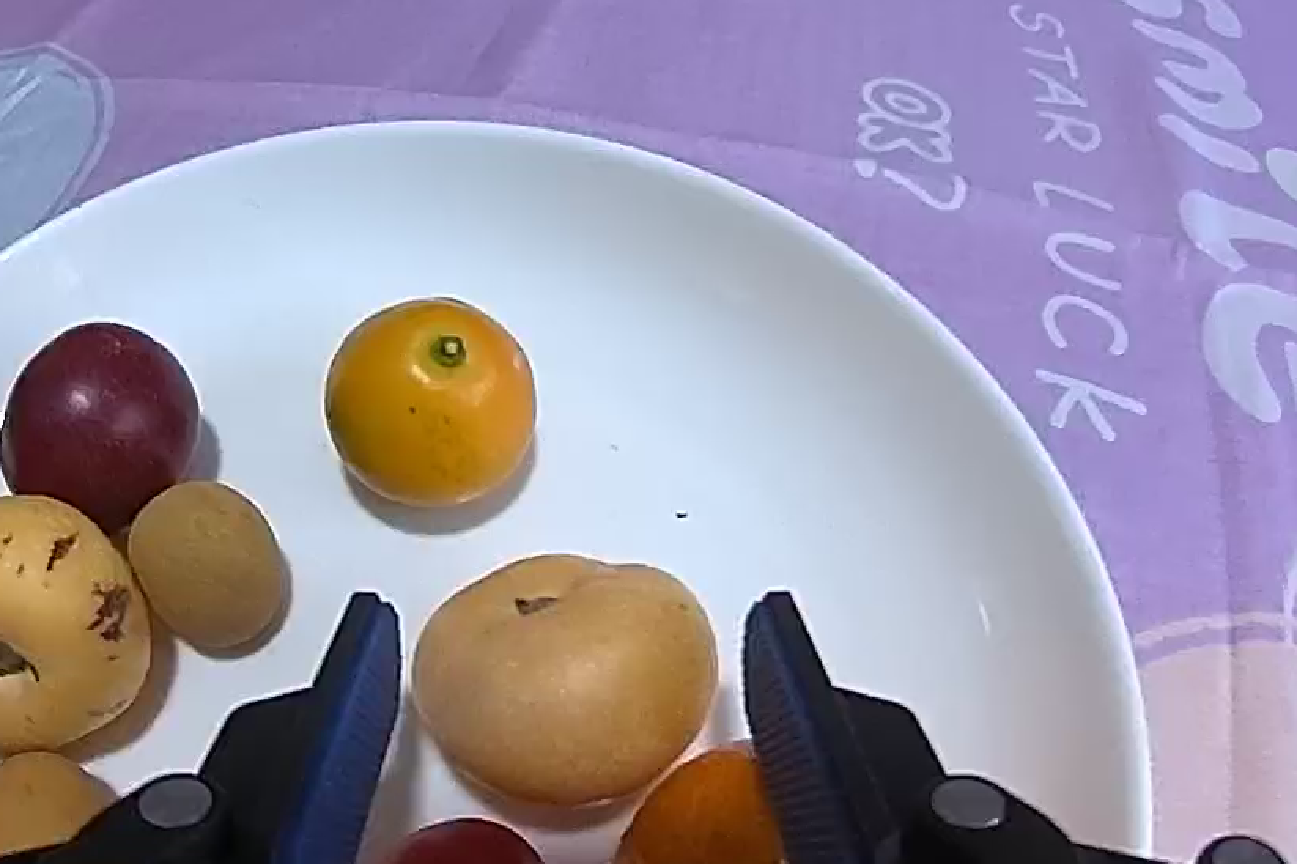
- the smooth orange fruit seen at column 428, row 386 width, estimated (cm): 4
- front-most of the white oval plate, the smooth orange fruit seen at column 428, row 386: smooth orange fruit
